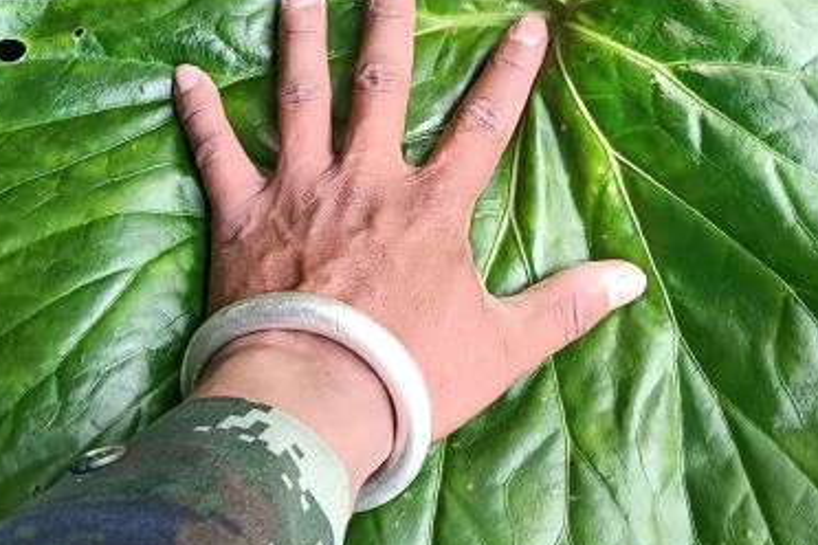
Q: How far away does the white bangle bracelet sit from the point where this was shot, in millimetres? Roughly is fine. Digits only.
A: 538
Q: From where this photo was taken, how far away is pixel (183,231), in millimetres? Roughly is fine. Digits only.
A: 608
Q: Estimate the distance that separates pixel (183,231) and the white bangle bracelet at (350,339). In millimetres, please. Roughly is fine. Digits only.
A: 96
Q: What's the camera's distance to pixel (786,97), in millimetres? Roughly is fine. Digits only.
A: 593
